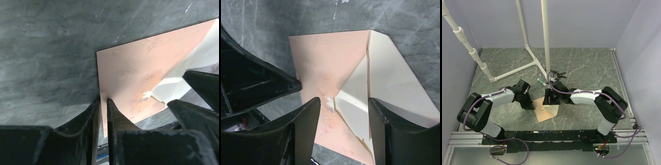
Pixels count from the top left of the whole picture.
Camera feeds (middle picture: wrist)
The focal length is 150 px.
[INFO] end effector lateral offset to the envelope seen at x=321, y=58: left by 1.0 in
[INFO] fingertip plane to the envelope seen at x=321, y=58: 1.9 in
